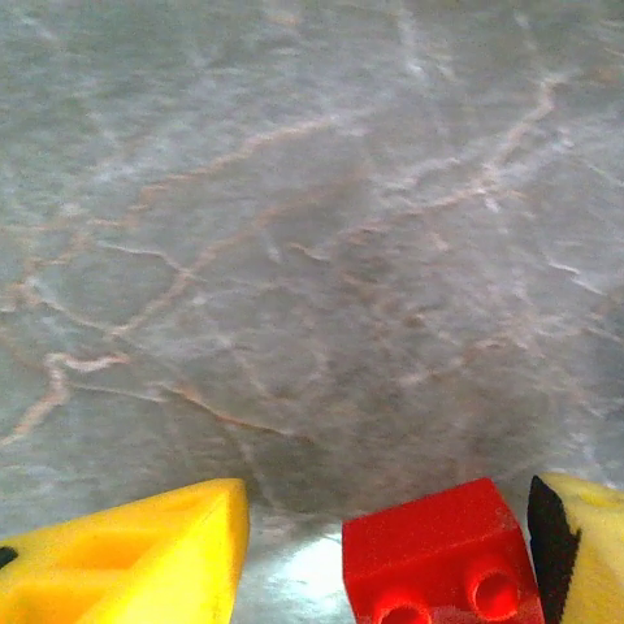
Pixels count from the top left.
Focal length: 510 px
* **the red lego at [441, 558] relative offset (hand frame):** right: 1.0 cm, down: 0.0 cm and back: 1.1 cm
